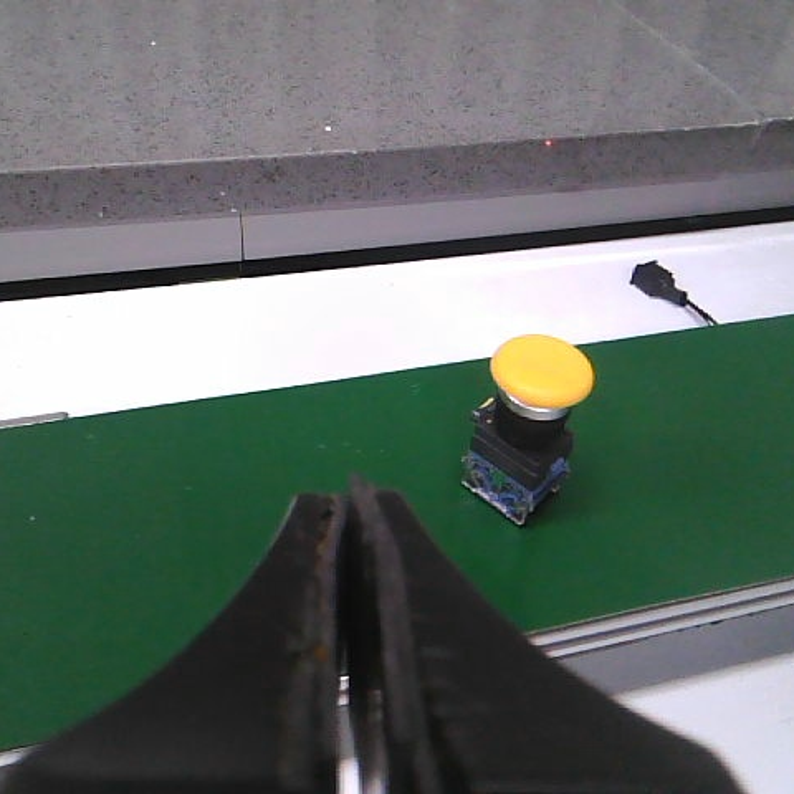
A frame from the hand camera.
* **range to the yellow button at (541, 371):** 30.5 cm
* **breadth of the yellow button at (541, 371):** 3.8 cm
